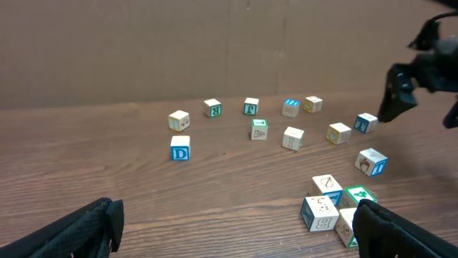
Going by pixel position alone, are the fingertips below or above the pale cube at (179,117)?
In the photo, the fingertips are below the pale cube at (179,117).
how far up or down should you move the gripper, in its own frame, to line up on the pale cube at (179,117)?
Shift 10.8 cm down.
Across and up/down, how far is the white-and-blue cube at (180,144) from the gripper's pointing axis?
Go 8.0 cm left and 11.5 cm down.
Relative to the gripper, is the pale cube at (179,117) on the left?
Yes
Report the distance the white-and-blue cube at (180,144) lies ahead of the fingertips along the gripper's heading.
25.8 cm or so.
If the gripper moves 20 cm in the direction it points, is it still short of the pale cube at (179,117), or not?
Yes
